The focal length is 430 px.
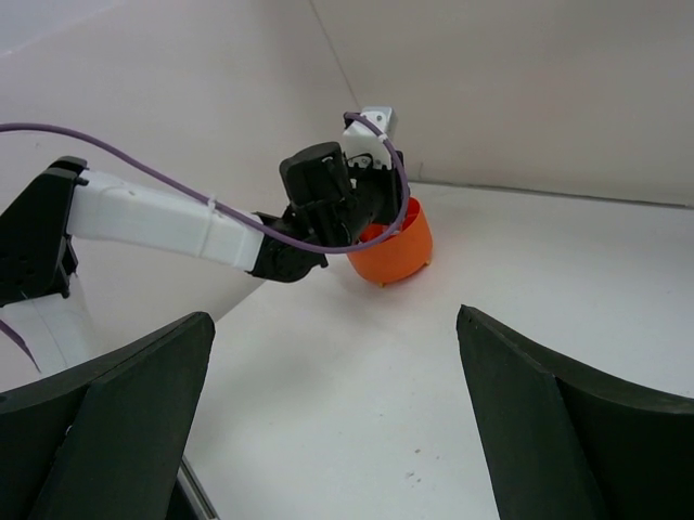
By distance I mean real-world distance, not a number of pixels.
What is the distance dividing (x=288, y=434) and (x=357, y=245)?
0.886ft

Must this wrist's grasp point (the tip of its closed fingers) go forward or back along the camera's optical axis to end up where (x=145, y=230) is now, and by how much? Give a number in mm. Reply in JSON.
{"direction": "forward", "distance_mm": 256}

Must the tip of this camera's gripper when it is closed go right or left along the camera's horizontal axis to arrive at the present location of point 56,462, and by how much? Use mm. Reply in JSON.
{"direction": "left", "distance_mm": 44}

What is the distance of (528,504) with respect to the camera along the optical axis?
3.60 inches

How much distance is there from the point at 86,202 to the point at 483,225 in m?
0.596

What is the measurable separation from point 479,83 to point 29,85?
724 millimetres

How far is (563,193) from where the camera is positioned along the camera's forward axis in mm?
747

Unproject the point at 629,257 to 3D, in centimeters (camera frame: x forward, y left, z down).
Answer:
(56.0, -37.0, -0.8)

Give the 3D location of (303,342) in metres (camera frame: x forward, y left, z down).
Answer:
(0.700, 0.075, 0.130)

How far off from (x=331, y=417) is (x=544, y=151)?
0.556 m

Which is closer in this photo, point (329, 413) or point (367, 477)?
point (367, 477)

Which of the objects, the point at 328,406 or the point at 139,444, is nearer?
the point at 139,444

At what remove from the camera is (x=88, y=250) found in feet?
2.436

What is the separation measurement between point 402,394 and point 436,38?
0.597 meters

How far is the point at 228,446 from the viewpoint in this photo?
1.940 ft

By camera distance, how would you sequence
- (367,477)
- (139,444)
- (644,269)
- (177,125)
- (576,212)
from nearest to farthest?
(139,444) → (367,477) → (644,269) → (576,212) → (177,125)

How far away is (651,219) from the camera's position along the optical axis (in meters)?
0.597

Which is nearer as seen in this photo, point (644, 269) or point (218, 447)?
point (644, 269)

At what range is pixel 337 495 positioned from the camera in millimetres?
468

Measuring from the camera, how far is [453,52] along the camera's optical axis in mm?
731

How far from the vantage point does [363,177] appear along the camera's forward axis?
540 mm

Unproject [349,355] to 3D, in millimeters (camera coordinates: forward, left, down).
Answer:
(633, -1, 137)

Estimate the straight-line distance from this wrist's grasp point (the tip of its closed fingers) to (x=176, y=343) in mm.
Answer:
53

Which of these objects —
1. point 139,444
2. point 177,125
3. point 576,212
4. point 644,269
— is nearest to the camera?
point 139,444

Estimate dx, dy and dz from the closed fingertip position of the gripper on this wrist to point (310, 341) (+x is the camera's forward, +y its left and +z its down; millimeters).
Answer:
(546, 57, 108)

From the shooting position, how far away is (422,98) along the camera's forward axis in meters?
0.852

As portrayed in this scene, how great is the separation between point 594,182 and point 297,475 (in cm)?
63.1
